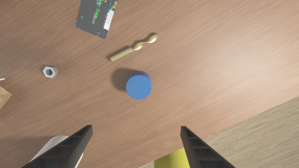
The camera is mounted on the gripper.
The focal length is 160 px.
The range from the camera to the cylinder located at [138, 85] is 266 mm.
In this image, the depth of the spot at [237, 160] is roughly 1529 mm.
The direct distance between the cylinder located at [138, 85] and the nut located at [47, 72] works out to 170 mm.
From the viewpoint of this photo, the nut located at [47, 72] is 287 mm away.
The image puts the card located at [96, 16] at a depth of 261 mm.
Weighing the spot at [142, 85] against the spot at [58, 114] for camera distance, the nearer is the spot at [142, 85].
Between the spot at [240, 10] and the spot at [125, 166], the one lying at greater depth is the spot at [125, 166].
